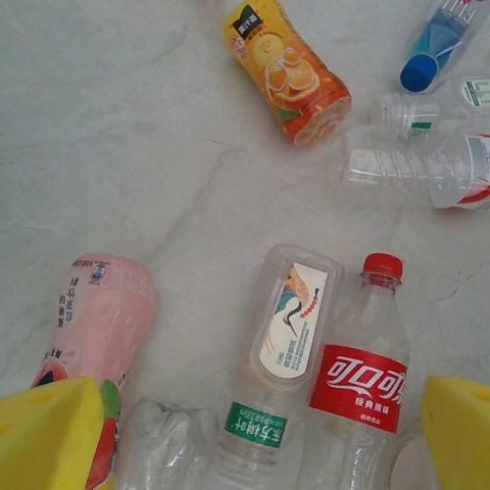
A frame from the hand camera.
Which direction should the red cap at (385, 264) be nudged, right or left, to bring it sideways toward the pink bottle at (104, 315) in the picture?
Left
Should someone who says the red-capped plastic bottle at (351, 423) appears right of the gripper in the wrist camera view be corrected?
No
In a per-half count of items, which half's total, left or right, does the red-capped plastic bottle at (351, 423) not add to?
Left
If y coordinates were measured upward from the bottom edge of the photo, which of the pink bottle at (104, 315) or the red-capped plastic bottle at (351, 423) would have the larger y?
The pink bottle
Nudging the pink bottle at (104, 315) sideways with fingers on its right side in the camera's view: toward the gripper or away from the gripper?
Away from the gripper
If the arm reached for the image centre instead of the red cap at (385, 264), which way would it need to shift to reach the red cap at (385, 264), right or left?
Right
